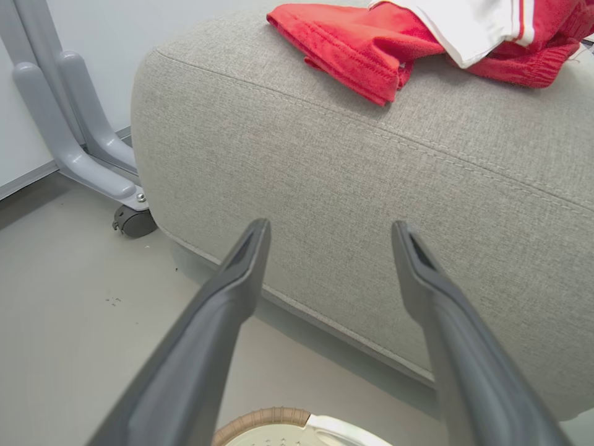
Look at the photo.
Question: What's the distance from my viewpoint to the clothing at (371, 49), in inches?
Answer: 7.5 in

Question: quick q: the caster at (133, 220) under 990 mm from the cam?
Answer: yes

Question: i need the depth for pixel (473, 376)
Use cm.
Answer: 5.6 cm

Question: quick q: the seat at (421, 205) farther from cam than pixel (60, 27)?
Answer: no

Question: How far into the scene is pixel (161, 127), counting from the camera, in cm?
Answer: 29.9 cm

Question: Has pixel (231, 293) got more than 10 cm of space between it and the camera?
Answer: no

